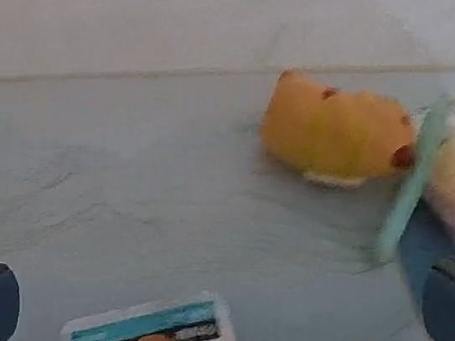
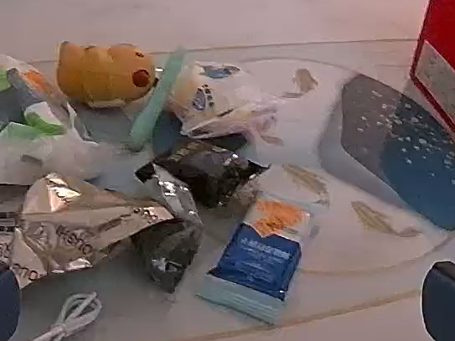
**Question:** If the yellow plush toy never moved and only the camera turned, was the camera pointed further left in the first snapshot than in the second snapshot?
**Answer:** yes

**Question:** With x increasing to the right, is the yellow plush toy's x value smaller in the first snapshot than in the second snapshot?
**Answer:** no

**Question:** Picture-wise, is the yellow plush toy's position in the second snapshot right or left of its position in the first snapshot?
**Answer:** left

